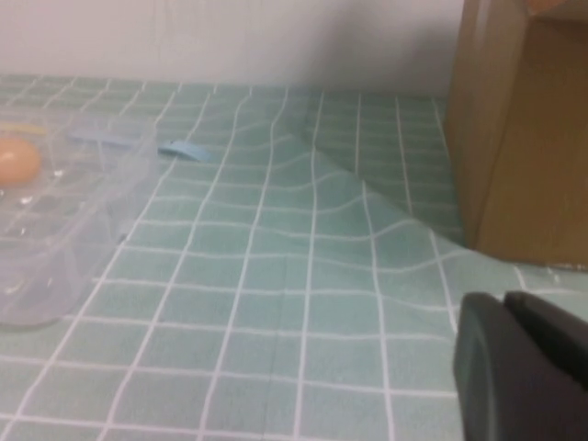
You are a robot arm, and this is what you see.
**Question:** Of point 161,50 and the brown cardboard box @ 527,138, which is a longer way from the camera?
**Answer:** point 161,50

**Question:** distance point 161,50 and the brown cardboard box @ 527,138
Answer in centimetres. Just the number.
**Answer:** 54.3

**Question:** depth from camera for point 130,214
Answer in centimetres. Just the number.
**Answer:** 44.4

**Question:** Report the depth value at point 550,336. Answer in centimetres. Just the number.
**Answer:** 9.5

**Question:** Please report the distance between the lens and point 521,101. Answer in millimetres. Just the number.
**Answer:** 364

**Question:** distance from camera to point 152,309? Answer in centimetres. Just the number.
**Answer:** 36.4

